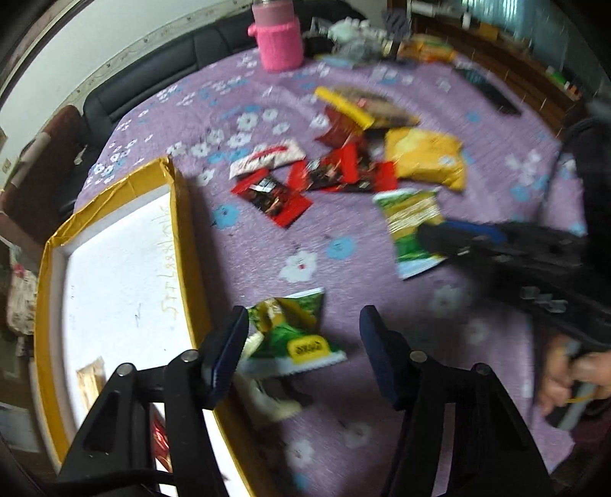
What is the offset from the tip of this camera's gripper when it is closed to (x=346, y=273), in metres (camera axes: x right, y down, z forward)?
(0.030, -0.020, 0.027)

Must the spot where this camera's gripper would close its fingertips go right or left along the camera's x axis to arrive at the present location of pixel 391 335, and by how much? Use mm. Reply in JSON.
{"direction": "right", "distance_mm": 37}

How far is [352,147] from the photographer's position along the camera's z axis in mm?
177

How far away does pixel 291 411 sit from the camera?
0.371ft

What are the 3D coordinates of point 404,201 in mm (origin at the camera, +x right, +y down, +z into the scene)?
(71, -35, 151)

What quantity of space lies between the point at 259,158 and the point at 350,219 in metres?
0.099

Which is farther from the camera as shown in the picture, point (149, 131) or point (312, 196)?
point (149, 131)

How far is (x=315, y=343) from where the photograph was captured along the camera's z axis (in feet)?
0.361

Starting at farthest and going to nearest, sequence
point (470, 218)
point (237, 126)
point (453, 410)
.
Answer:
point (237, 126) > point (470, 218) > point (453, 410)

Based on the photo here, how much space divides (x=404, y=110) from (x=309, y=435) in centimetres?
30.4

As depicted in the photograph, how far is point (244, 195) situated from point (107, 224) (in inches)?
7.14

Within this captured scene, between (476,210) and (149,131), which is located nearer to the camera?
(476,210)

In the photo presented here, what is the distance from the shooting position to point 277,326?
0.371ft

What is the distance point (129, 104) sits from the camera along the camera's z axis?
2.778 feet

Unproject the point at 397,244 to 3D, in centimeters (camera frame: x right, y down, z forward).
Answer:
(6.5, -0.5, 15.3)

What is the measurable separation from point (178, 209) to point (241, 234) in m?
0.054

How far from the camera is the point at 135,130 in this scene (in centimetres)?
33.0

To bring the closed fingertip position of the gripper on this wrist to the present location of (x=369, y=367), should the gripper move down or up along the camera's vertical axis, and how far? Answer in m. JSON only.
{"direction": "down", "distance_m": 0.036}

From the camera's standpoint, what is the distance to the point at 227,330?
9.4cm

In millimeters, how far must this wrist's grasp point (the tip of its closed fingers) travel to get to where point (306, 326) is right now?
8

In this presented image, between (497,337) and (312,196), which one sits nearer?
(497,337)

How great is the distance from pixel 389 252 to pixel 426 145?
0.339 feet

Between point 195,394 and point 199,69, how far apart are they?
141.8 cm

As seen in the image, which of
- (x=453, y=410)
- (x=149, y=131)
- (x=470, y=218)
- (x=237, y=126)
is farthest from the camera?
(x=149, y=131)

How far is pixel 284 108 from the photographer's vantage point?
0.249m

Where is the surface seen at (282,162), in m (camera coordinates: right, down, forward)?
(-0.018, -0.081, 0.203)

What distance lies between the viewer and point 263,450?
4.22 inches
